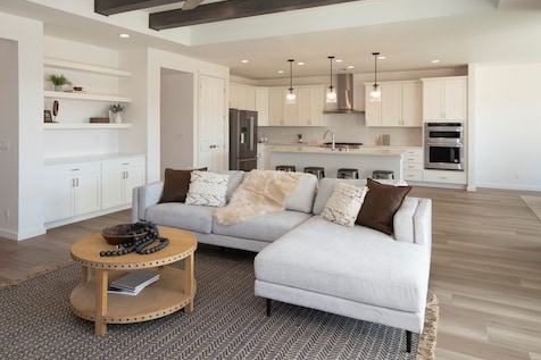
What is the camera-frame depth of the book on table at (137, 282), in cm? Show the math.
Edge pixels: (113, 293), (155, 270)
Actual size across the line of sight ≈ 34.7 cm
Apparent size = √((155 - 113)² + (293 - 270)²) = 48 px
Focal length ≈ 400 px
Distance from the camera = focal length · actual size / apparent size = 400 · 34.7 / 48 = 289.2 cm
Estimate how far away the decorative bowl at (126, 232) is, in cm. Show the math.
Edge pixels: (103, 238), (145, 227)
Actual size across the line of sight ≈ 31.1 cm
Apparent size = √((145 - 103)² + (238 - 227)²) = 43 px
Distance from the camera = focal length · actual size / apparent size = 400 · 31.1 / 43 = 289.3 cm
